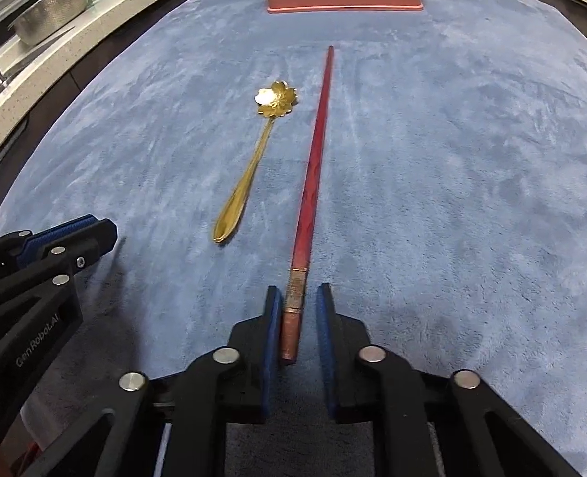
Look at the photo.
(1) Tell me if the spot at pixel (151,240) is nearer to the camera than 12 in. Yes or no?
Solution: yes
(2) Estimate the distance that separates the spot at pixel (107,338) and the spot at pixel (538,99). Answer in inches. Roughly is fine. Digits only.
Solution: 13
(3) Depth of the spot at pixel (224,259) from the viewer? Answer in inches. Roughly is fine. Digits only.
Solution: 6
